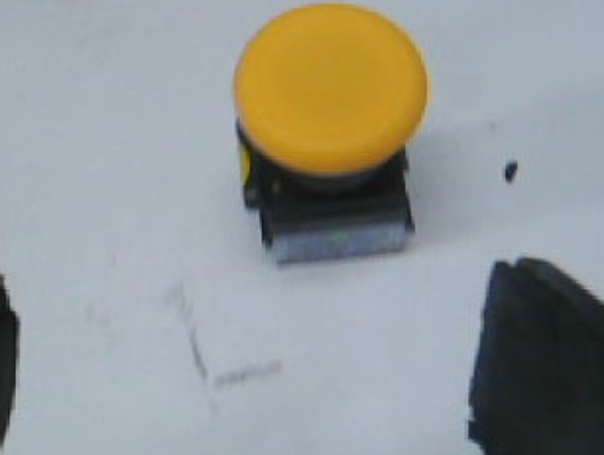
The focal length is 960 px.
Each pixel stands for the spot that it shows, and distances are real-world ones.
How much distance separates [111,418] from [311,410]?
0.158 ft

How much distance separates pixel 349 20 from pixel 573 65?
103mm

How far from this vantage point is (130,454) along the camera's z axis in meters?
0.236

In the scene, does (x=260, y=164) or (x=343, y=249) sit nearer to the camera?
(x=260, y=164)

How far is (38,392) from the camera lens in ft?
0.793

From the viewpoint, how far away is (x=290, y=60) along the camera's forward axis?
185mm

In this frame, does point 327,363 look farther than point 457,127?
No

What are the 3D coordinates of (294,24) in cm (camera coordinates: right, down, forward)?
(-0.1, -4.0, 18.8)

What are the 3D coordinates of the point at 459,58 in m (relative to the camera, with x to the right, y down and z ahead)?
(0.044, -0.047, 0.269)

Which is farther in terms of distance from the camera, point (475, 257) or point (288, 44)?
point (475, 257)

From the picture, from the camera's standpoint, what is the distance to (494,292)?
11.5 centimetres

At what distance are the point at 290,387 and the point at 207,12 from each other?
0.361 feet

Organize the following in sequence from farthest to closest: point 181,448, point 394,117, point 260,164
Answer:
point 181,448, point 260,164, point 394,117

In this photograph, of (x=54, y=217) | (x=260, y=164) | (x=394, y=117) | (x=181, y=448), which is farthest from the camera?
(x=54, y=217)

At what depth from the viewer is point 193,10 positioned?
278mm

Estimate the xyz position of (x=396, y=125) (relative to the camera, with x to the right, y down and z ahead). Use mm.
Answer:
(18, -19, 182)

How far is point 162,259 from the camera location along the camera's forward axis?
0.252 m

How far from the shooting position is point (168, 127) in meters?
0.265

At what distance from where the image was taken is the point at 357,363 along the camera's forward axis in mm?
241

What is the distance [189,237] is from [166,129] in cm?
3.3

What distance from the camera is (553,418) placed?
102 millimetres

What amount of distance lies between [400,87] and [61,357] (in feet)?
0.378
